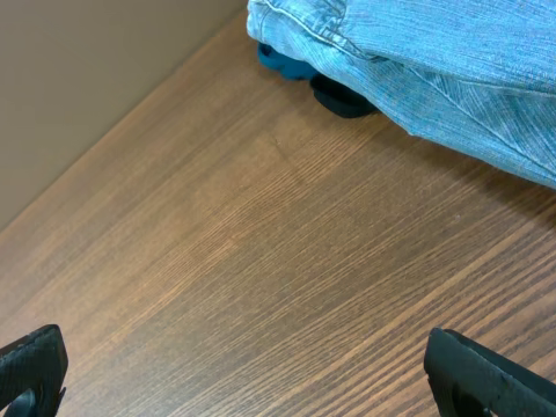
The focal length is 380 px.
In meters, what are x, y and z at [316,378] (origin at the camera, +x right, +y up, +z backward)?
(0.022, -0.096, -0.214)

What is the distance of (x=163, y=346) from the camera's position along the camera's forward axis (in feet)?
0.92

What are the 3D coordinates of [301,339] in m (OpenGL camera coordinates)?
(0.014, -0.080, -0.231)

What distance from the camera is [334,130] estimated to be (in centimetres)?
31.7

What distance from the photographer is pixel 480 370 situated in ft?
0.25

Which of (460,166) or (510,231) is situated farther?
(460,166)

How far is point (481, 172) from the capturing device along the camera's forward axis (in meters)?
0.23

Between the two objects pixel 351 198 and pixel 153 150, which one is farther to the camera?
pixel 153 150

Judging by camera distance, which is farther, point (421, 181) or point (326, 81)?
point (326, 81)

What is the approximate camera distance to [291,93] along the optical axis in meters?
0.38

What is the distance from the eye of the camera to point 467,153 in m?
0.22

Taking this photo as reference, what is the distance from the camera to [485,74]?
0.607 ft

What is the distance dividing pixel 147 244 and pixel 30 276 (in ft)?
0.70

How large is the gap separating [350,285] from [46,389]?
0.18 meters

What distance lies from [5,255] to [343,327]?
1.772 feet

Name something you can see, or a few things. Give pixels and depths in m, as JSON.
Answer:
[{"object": "denim shorts", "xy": [466, 70], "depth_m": 0.193}]

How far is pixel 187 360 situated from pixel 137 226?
175mm

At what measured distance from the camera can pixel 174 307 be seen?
299 millimetres
